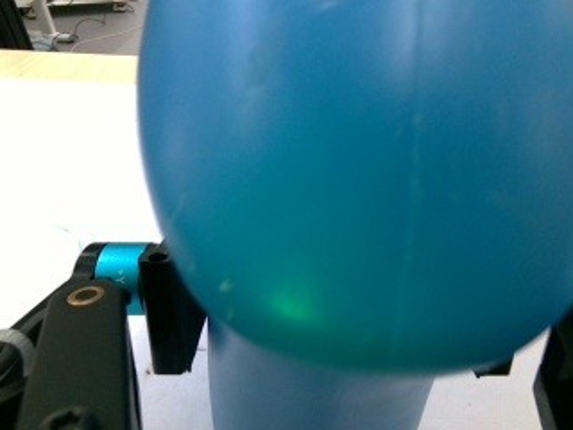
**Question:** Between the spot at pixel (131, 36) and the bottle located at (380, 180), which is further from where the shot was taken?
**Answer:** I think the spot at pixel (131, 36).

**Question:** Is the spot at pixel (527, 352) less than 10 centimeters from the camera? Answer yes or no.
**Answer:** no

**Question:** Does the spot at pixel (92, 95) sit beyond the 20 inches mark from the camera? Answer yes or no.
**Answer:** no

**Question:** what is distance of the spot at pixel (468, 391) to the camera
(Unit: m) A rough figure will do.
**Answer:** The camera is 0.17 meters from the spot at pixel (468, 391).

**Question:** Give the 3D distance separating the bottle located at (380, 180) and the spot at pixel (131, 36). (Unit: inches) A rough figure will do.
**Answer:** Just about 108 inches.

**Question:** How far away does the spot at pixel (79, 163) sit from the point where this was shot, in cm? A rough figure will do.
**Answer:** 28 centimeters, roughly.

